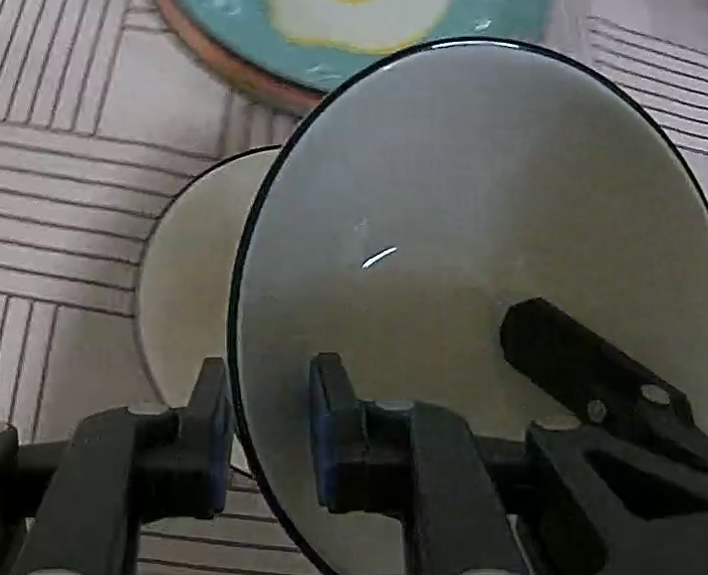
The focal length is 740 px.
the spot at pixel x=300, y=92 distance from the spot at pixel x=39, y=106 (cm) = 11.8
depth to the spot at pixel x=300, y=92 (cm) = 29.4
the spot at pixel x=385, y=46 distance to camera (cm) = 33.7
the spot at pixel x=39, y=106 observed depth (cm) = 30.4
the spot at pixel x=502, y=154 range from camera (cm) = 17.5
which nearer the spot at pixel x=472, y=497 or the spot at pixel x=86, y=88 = spot at pixel x=472, y=497
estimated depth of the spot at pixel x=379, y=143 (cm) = 16.4
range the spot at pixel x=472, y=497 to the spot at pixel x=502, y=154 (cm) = 11.0
